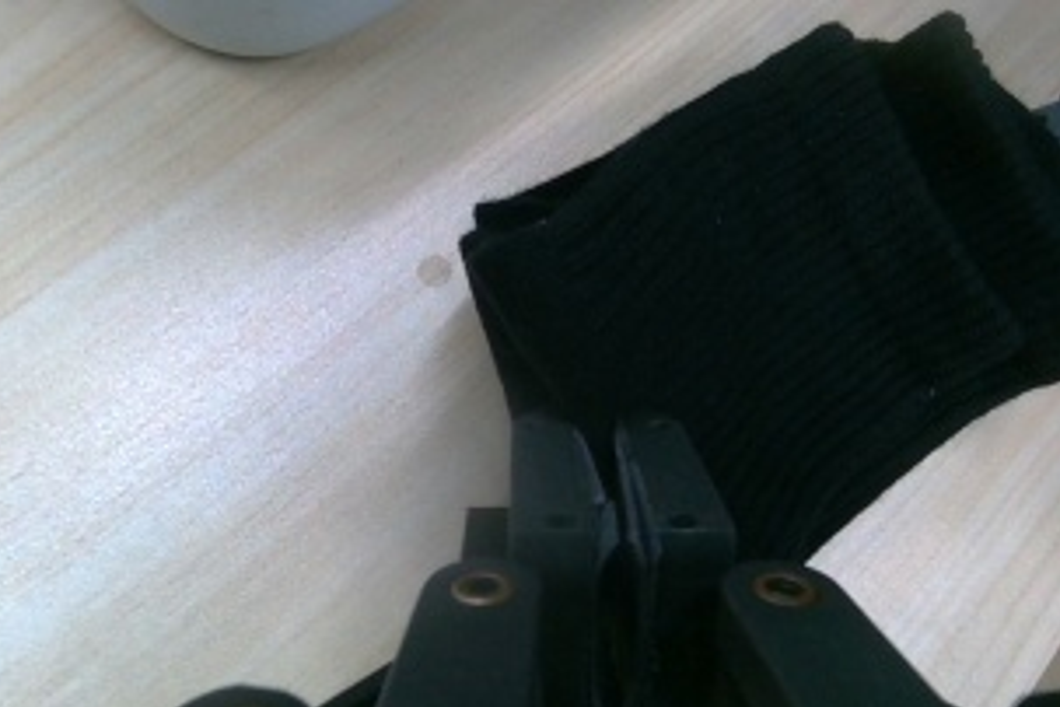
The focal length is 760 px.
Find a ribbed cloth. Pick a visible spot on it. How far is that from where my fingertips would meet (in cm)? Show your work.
Where the fingertips would meet: at (583, 470), depth ≈ 11.4 cm
Ribbed cloth: at (809, 278), depth ≈ 13.7 cm
Ahead = object depth − fingertip depth = 13.7 − 11.4 = 2.3 cm
Right of the fingertips ≈ 4.3 cm
Down from the fingertips ≈ -3.3 cm
Total distance = √(ahead² + right² + down²) = √(2.3² + 4.3² + (-3.3)²) = 5.9 cm
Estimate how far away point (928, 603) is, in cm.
16.1
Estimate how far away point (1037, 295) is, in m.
0.134
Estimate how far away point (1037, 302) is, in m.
0.134
